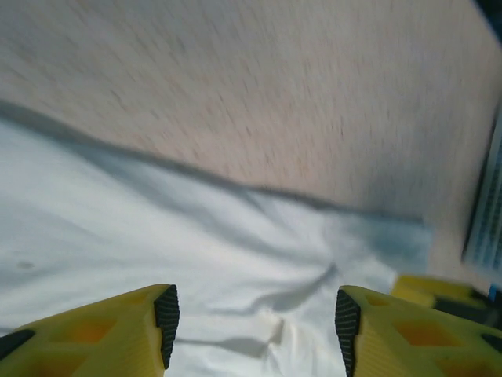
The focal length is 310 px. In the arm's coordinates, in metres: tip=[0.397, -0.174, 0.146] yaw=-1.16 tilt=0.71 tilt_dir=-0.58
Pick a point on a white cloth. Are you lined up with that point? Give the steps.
White cloth: at (100, 224)
Spot straight below the gripper: (138, 222)
Error right in the picture ~ -0.023 m
Error up in the picture ~ 0.001 m
Picture right, in the arm's axes = (cos(yaw), sin(yaw)) = (cos(-1.16), sin(-1.16)) = (0.399, -0.917)
Picture up, in the arm's axes = (-sin(yaw), cos(yaw)) = (0.917, 0.399)
Move = error right * picture right + error up * picture up = -0.023 * (0.399, -0.917) + 0.001 * (0.917, 0.399) = (-0.008, 0.021) m
Target = tip + move = (0.397, -0.174) + (-0.008, 0.021) = (0.389, -0.153) m
Distance to move = sqrt((-0.008)**2 + 0.021**2) = 0.022 m
Lined up (within 0.02 m)? 0.022 >= 0.02, so no
